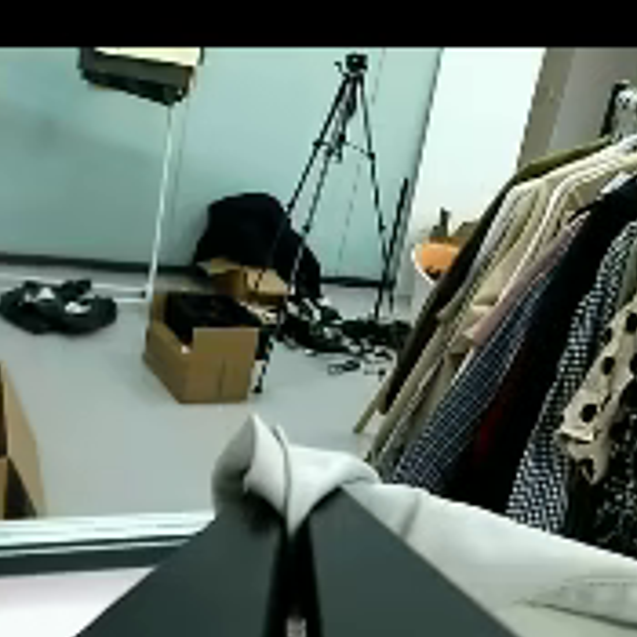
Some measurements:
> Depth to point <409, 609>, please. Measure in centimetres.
around 12.0 centimetres
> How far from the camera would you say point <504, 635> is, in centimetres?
around 11.5 centimetres
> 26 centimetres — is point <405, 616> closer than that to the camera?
yes
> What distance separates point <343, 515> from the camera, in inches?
around 6.0 inches
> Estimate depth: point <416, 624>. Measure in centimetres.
around 11.7 centimetres
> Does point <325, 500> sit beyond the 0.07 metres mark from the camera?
yes
